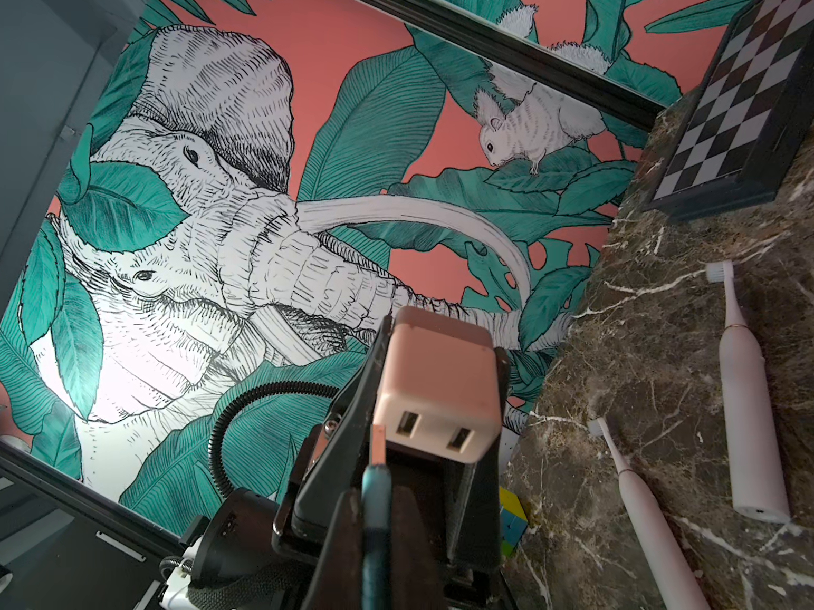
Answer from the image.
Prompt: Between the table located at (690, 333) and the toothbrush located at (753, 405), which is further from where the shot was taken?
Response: The table.

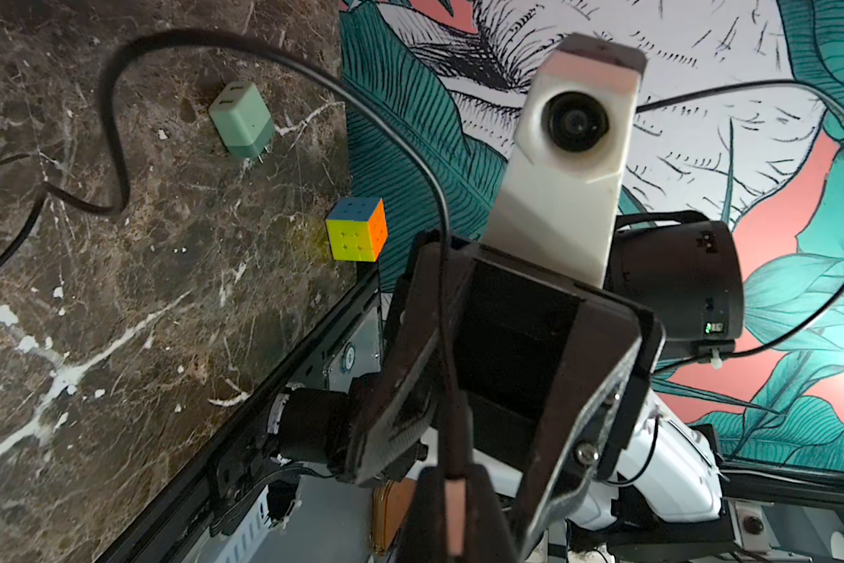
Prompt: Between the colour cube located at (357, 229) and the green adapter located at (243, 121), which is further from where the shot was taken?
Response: The colour cube.

